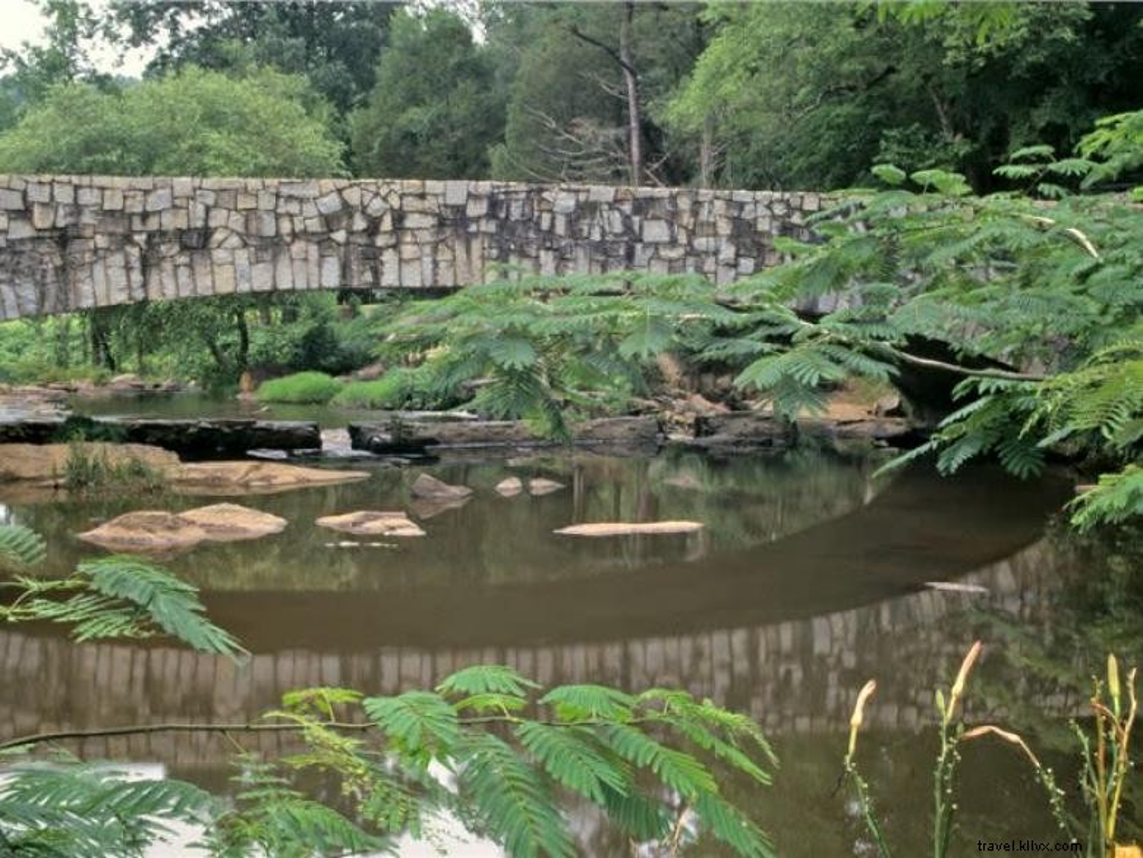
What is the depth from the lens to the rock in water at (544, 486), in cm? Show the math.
Edge pixels: (527, 488), (564, 485)
Real span across the view ≈ 34.7 cm
Span in the image = √((564 − 527)² + (488 − 485)²) = 37 px
Focal length ≈ 1420 px
Distance from the camera = focal length × real span ÷ span in the image = 1420 × 34.7 ÷ 37 = 1331.7 cm
